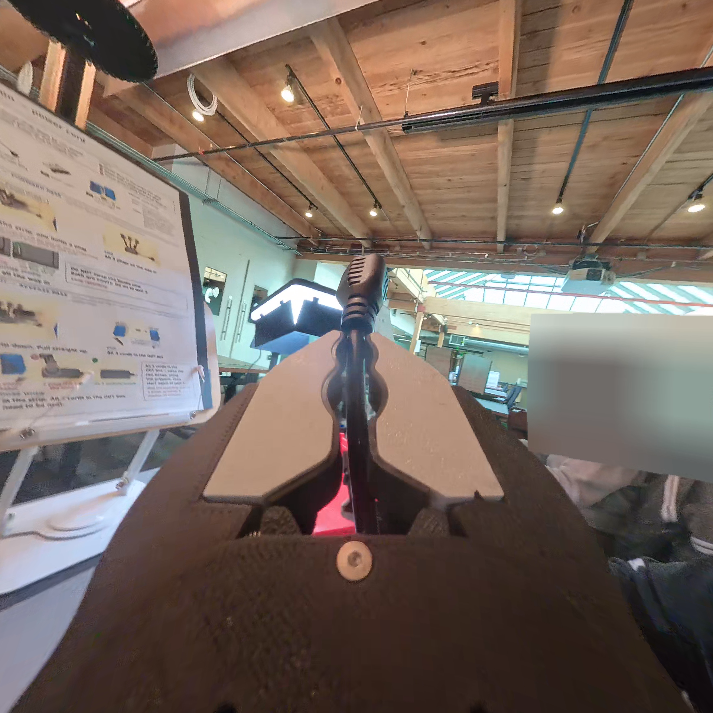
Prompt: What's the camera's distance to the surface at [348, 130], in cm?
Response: 264 cm.

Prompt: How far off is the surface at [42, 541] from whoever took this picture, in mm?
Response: 374 mm.

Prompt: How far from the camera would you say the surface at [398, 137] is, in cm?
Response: 327 cm.

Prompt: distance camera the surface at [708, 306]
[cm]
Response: 464 cm.

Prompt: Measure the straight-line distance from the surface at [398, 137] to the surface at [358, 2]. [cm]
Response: 237 cm.

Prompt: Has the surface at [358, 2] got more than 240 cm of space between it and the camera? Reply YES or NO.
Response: NO.

